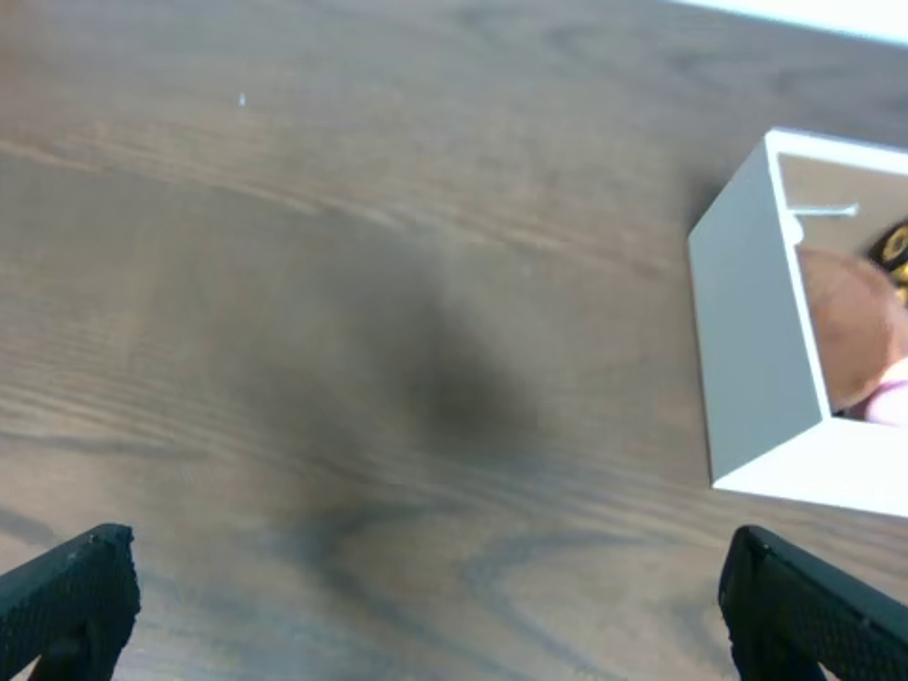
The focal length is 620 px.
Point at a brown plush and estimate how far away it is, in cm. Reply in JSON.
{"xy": [863, 322], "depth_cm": 32.2}
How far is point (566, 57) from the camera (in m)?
0.53
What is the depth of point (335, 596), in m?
0.31
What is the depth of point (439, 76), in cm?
50.5
